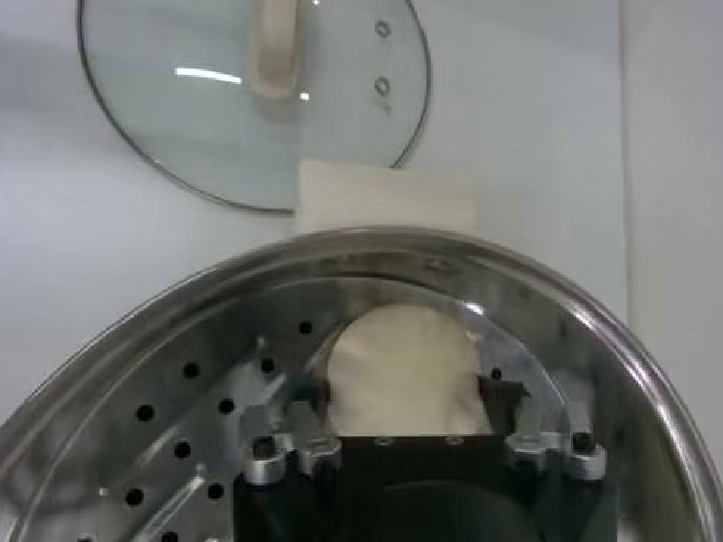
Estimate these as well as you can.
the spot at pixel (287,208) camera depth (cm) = 39.2
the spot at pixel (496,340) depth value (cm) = 26.0
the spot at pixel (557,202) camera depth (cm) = 46.7
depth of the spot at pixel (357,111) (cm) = 42.4
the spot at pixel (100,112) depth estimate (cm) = 37.1
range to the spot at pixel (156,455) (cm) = 20.8
